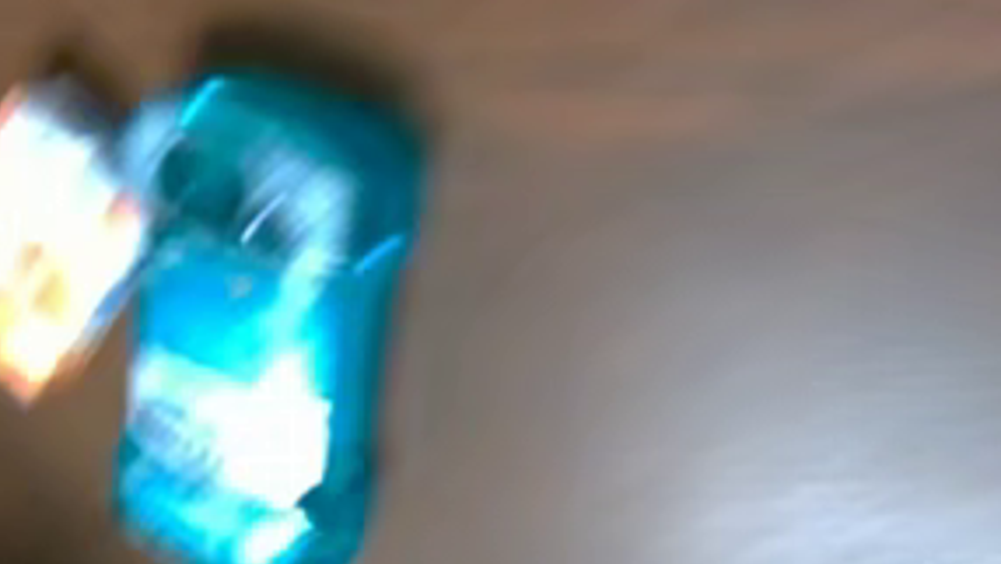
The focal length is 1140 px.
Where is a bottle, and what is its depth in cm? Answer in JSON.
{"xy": [274, 166], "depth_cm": 27.3}
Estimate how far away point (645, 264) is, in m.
0.285
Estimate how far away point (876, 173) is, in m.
0.258
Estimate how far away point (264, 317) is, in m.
0.288
